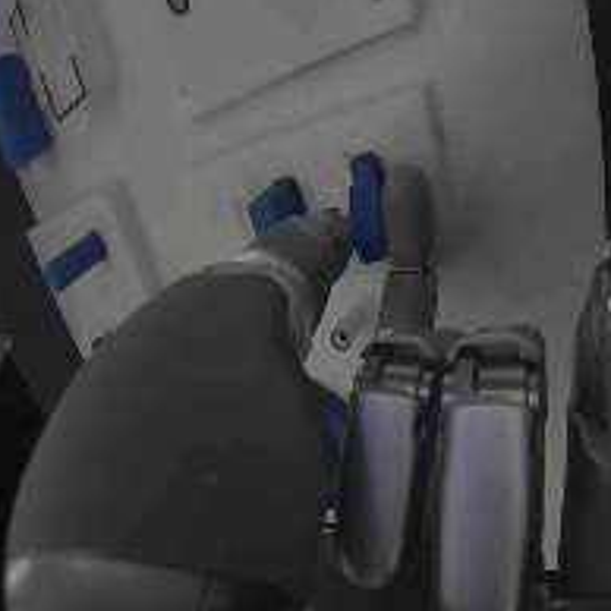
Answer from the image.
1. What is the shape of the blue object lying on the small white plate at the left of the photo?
It is an elongated, bar-like shape.
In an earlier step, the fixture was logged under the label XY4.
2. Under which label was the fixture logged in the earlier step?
The label XY4.
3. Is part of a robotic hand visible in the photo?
Yes, it is visible.
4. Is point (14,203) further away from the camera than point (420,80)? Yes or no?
Yes
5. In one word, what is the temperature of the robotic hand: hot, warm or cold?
Unknown; a photo cannot show temperature.
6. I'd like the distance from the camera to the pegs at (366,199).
5.1 in or so.
